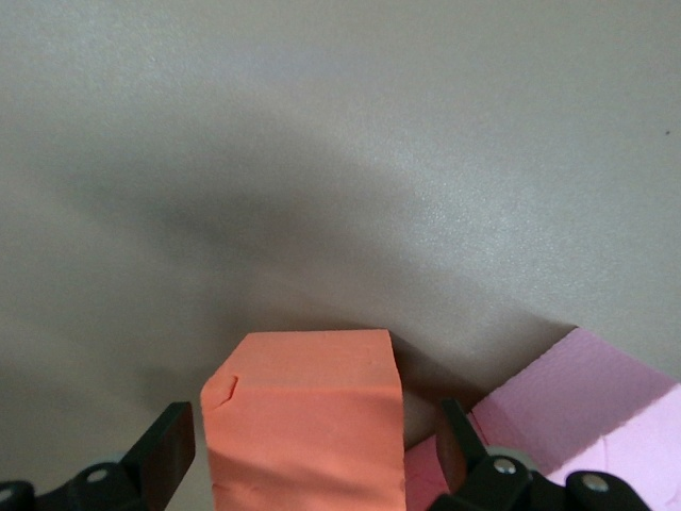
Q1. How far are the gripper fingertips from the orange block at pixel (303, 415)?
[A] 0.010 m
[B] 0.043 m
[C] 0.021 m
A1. [B]

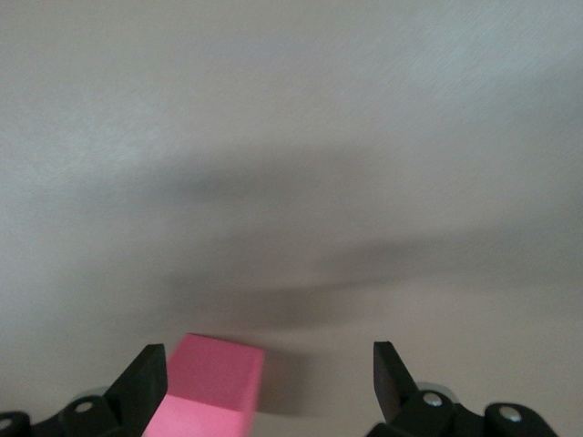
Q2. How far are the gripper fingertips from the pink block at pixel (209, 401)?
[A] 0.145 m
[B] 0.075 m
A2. [B]

